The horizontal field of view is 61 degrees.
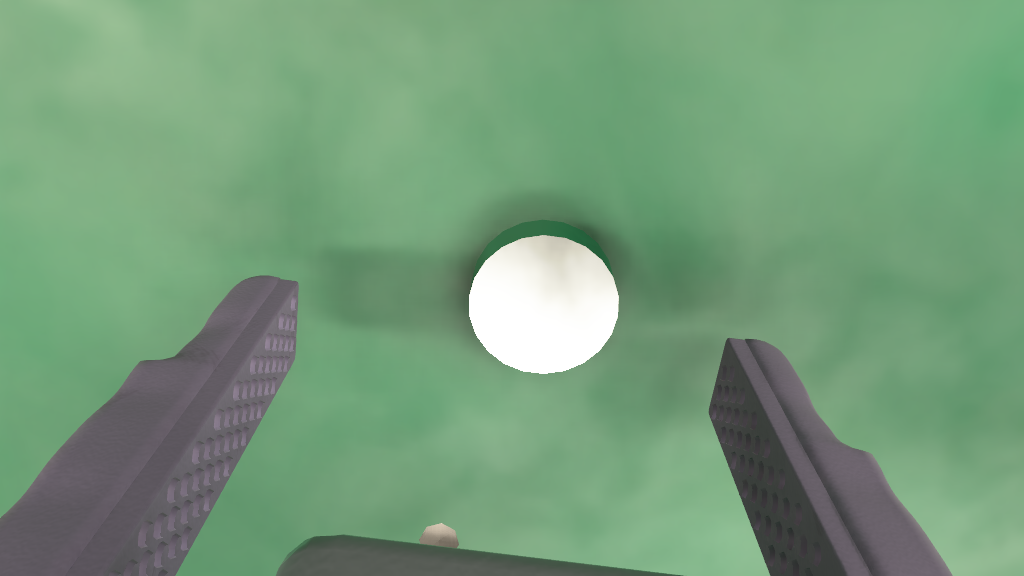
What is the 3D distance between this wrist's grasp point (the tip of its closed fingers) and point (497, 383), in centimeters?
2.6

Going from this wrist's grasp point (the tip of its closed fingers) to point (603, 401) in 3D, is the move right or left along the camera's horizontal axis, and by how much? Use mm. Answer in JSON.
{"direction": "right", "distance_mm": 21}

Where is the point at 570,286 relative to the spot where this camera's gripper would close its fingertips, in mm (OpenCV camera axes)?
(12, -12, 5)

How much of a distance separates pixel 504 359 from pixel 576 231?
0.030 metres

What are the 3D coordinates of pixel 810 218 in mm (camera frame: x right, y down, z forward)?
(61, -14, 177)

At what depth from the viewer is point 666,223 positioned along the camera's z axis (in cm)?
17.8

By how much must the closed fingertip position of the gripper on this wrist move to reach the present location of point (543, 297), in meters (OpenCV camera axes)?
(0.007, -0.010, 0.006)

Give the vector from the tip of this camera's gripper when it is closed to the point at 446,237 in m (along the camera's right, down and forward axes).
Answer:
(-0.013, -0.022, 0.012)

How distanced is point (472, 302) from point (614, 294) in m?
0.028

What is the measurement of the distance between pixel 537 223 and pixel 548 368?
0.030 m

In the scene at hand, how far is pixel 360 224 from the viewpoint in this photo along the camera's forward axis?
0.179 m

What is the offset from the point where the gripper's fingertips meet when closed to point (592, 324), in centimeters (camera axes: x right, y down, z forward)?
(1.7, -0.4, 0.8)

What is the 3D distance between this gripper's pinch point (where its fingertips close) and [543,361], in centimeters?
1.3

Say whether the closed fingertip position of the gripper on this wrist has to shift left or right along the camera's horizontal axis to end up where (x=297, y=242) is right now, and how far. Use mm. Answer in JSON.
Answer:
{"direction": "left", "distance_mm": 44}

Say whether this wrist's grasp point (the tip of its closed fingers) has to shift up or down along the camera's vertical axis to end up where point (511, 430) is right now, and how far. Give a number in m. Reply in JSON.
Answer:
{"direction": "down", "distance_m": 0.021}

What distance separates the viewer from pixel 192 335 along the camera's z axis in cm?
18.9

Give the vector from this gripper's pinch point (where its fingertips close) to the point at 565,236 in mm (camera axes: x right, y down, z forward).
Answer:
(11, -22, 2)

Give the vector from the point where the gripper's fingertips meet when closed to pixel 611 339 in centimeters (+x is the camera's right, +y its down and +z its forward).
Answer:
(2.2, 0.0, 2.0)

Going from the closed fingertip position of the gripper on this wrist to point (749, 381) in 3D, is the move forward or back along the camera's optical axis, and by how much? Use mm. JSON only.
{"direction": "back", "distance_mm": 19}

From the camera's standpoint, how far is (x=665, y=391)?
19.3cm
